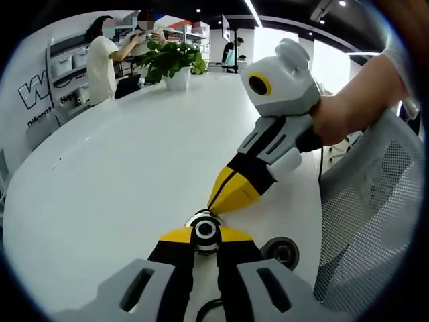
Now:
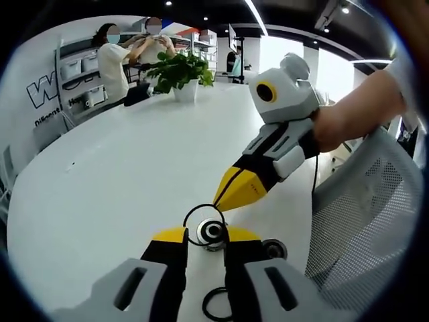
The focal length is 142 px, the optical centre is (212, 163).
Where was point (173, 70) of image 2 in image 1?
[163, 58]
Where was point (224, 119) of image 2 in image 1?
[218, 105]
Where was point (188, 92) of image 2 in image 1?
[180, 81]
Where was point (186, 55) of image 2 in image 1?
[178, 43]
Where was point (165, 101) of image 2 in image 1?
[157, 91]
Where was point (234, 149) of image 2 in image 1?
[230, 135]
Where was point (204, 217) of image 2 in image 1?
[197, 214]
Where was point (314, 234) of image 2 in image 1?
[323, 228]
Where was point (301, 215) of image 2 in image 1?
[309, 208]
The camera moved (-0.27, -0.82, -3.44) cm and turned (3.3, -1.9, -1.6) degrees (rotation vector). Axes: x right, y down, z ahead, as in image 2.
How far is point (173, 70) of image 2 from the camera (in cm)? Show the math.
Same point in image 1: (163, 58)
Lens distortion: too large to triangulate
Depth ≈ 59.4 cm
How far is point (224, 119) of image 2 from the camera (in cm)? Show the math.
Same point in image 1: (218, 105)
Lens distortion: small
Without the rotation = (218, 105) rotated by (-3.3, 1.9, 1.6) degrees = (224, 114)
Parallax in y = 114 - 119 = -5 px, too small to triangulate
Depth ≈ 50.2 cm
